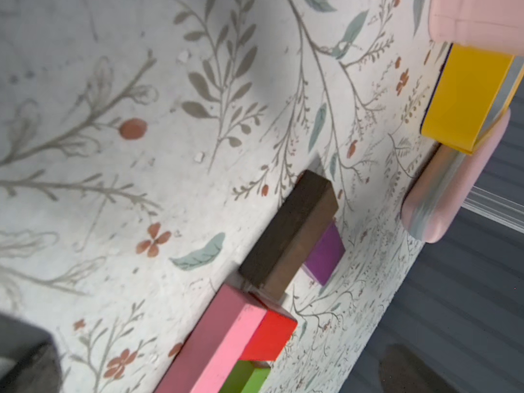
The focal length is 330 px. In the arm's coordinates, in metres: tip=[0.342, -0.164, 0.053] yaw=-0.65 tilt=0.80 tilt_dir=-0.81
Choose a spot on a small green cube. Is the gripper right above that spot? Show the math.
Small green cube: pixel (240, 388)
Going straight down, the gripper lands at: (150, 286)
Offset right in the image: about 0.036 m
Offset up in the image: about -0.102 m
Image right, in the arm's axes = (cos(yaw), sin(yaw)) = (cos(-0.65), sin(-0.65)) = (0.796, -0.605)
Image up, in the arm's axes = (-sin(yaw), cos(yaw)) = (0.605, 0.796)
Move = offset right * image right + offset up * image up = 0.036 * (0.796, -0.605) + (-0.102) * (0.605, 0.796) = (-0.033, -0.103) m
Goal = tip + move = (0.342, -0.164) + (-0.033, -0.103) = (0.309, -0.267) m
Length of the move = sqrt((-0.033)^2 + (-0.103)^2) = 0.108 m
Lined up (within 0.02 m)? 0.108 >= 0.02, so no
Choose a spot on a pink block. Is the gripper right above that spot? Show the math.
Pink block: pixel (202, 366)
Going straight down, the gripper lands at: (150, 286)
Offset right in the image: about 0.011 m
Offset up in the image: about -0.049 m
Image right, in the arm's axes = (cos(yaw), sin(yaw)) = (cos(-0.65), sin(-0.65)) = (0.796, -0.605)
Image up, in the arm's axes = (-sin(yaw), cos(yaw)) = (0.605, 0.796)
Move = offset right * image right + offset up * image up = 0.011 * (0.796, -0.605) + (-0.049) * (0.605, 0.796) = (-0.021, -0.046) m
Goal = tip + move = (0.342, -0.164) + (-0.021, -0.046) = (0.321, -0.210) m
Length of the move = sqrt((-0.021)^2 + (-0.046)^2) = 0.051 m
Lined up (within 0.02 m)? 0.051 >= 0.02, so no
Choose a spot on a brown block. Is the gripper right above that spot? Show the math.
Brown block: pixel (276, 257)
Going straight down, the gripper lands at: (150, 286)
Offset right in the image: about 0.058 m
Offset up in the image: about -0.020 m, after correcting for the viewing angle (in raw pixels, the point is above the landing spot)
Image right, in the arm's axes = (cos(yaw), sin(yaw)) = (cos(-0.65), sin(-0.65)) = (0.796, -0.605)
Image up, in the arm's axes = (-sin(yaw), cos(yaw)) = (0.605, 0.796)
Move = offset right * image right + offset up * image up = 0.058 * (0.796, -0.605) + (-0.020) * (0.605, 0.796) = (0.034, -0.051) m
Goal = tip + move = (0.342, -0.164) + (0.034, -0.051) = (0.376, -0.215) m
Length of the move = sqrt(0.034^2 + (-0.051)^2) = 0.061 m
Lined up (within 0.02 m)? 0.061 >= 0.02, so no
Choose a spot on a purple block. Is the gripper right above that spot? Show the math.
Purple block: pixel (328, 251)
Going straight down, the gripper lands at: (150, 286)
Offset right in the image: about 0.111 m
Offset up in the image: about -0.052 m, after correcting for the viewing angle (in raw pixels, the point is above the landing spot)
Image right, in the arm's axes = (cos(yaw), sin(yaw)) = (cos(-0.65), sin(-0.65)) = (0.796, -0.605)
Image up, in the arm's axes = (-sin(yaw), cos(yaw)) = (0.605, 0.796)
Move = offset right * image right + offset up * image up = 0.111 * (0.796, -0.605) + (-0.052) * (0.605, 0.796) = (0.057, -0.109) m
Goal = tip + move = (0.342, -0.164) + (0.057, -0.109) = (0.399, -0.273) m
Length of the move = sqrt(0.057^2 + (-0.109)^2) = 0.123 m
Lined up (within 0.02 m)? 0.123 >= 0.02, so no
